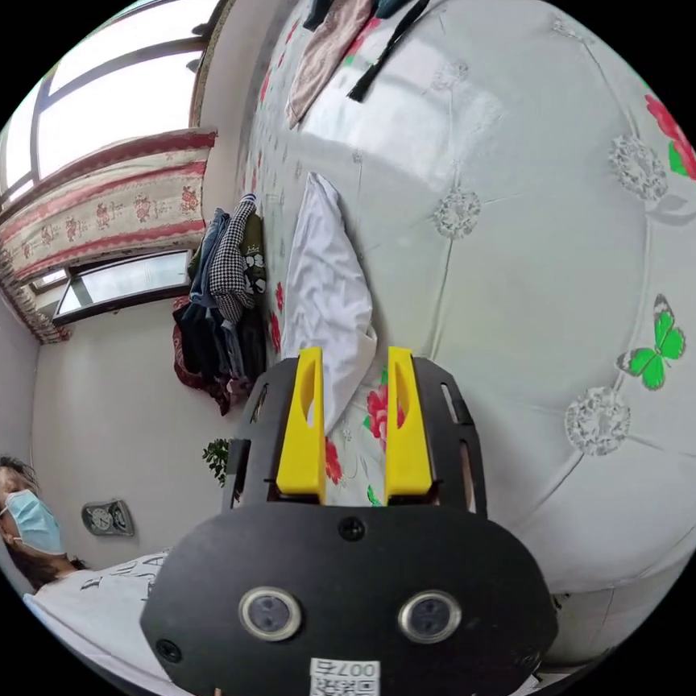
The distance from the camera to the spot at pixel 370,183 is 17.7 cm.
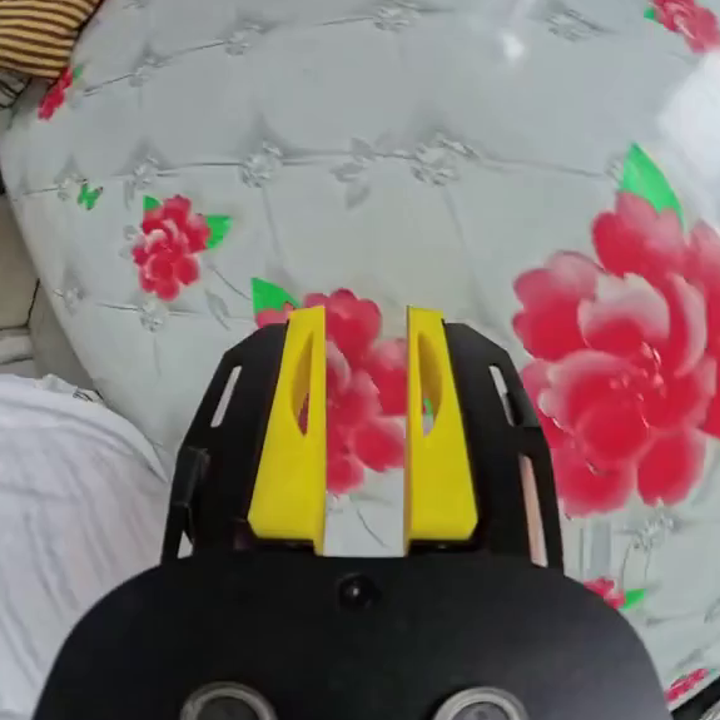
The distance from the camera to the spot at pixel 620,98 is 13.4 cm.
